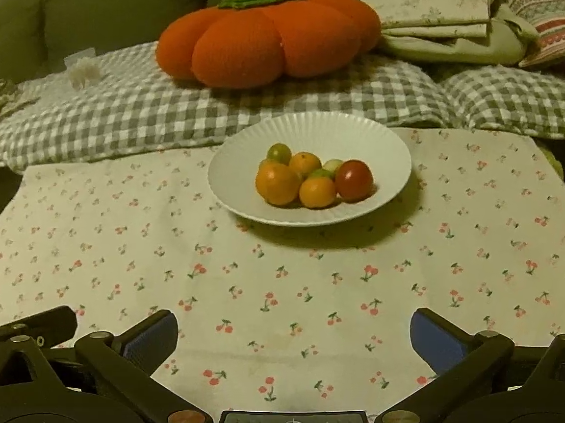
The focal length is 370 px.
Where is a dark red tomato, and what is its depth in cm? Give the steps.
Position in the image: (352, 176)
Edges: (349, 160), (358, 200)
Size in pixels = √((358 - 349)² + (200 - 160)²) = 41 px
True size ≈ 3.8 cm
Distance = focal length · true size / size in pixels = 370 · 3.8 / 41 = 34.3 cm
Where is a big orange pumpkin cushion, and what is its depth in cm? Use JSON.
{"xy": [243, 42], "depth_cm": 43.3}
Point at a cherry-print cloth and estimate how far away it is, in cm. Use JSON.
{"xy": [290, 318], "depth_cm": 28.3}
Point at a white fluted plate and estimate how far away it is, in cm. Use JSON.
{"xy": [328, 134], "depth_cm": 43.9}
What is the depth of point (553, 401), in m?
0.052
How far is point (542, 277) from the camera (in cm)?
27.4
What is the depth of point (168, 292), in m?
0.311
